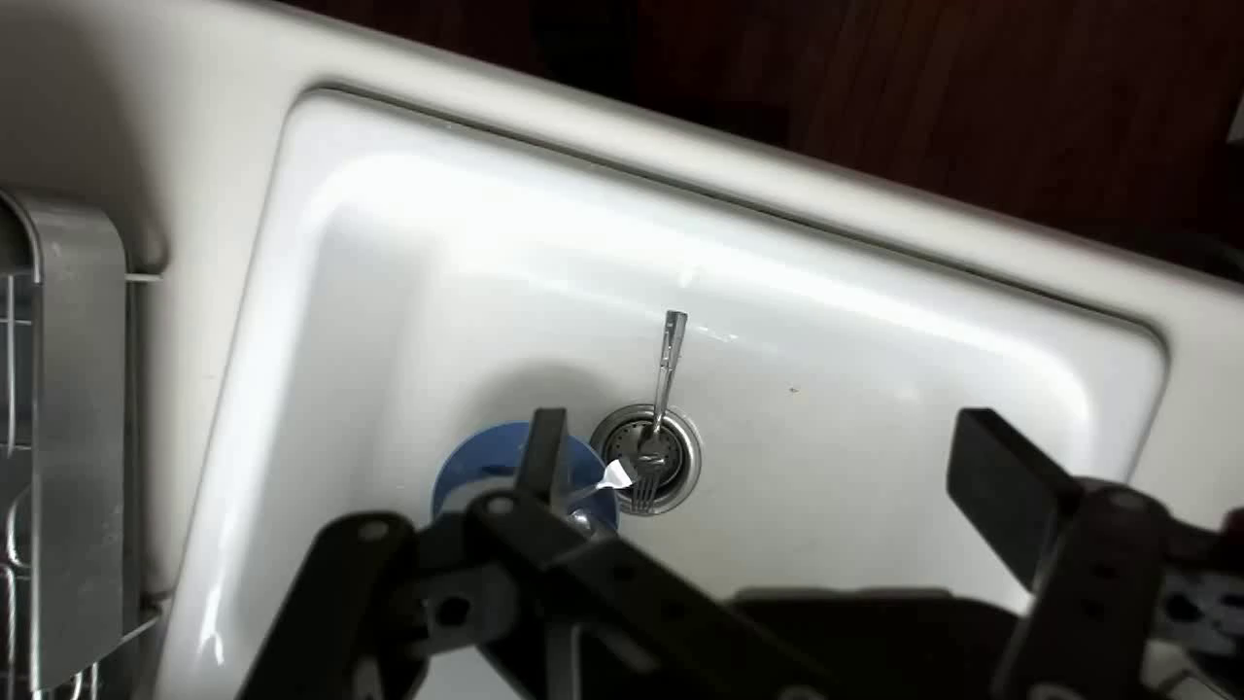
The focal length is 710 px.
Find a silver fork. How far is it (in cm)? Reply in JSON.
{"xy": [649, 463], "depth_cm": 71.1}
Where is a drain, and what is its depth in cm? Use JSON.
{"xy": [615, 438], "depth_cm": 70.8}
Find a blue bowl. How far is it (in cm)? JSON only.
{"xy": [486, 458], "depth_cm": 66.5}
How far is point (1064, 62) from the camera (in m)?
1.381
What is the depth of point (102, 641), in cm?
48.7
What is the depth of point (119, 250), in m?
0.467
